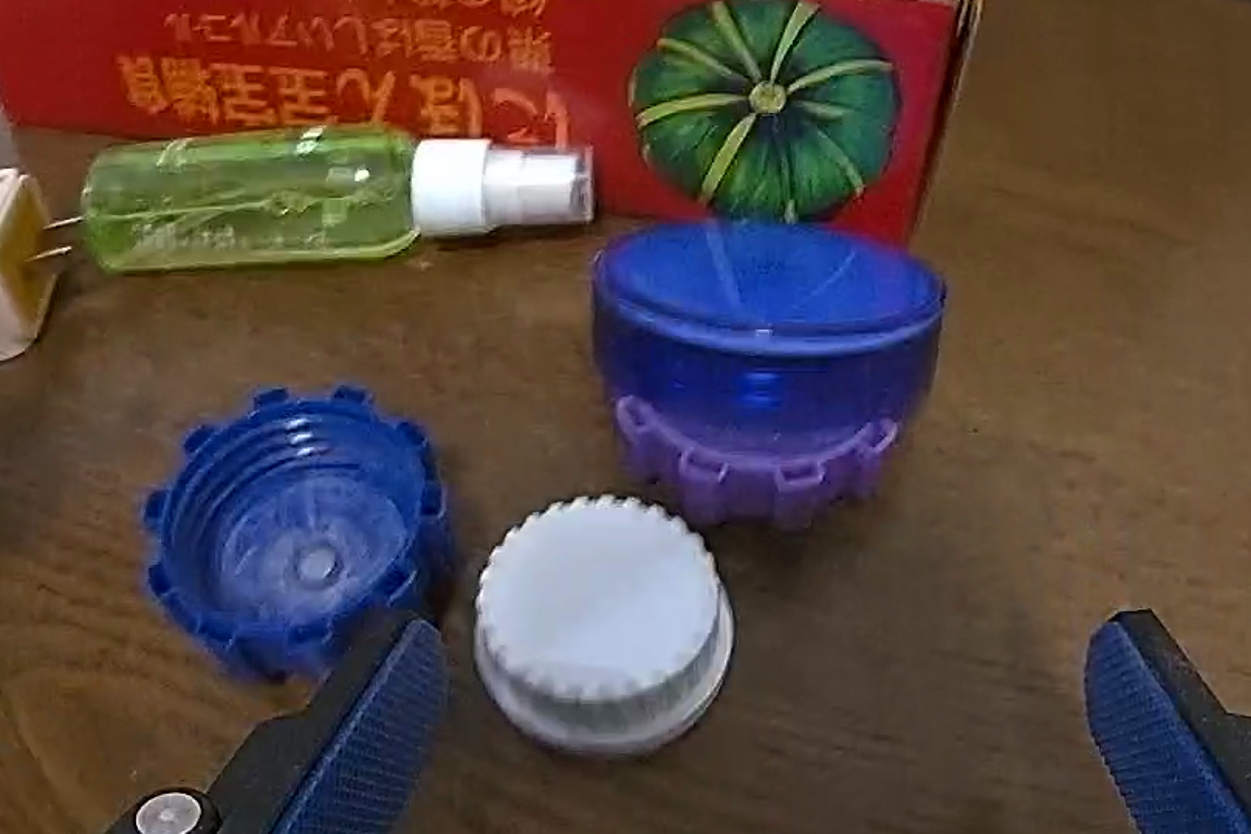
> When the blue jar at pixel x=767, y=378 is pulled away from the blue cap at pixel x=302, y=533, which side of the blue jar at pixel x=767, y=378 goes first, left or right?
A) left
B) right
B) right
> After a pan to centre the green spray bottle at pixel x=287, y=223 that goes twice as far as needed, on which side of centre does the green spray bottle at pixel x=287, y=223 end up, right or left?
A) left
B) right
B) right
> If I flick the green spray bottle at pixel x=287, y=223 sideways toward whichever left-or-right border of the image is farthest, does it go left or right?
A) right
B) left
A) right
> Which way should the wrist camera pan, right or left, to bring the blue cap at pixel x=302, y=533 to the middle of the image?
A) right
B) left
B) left
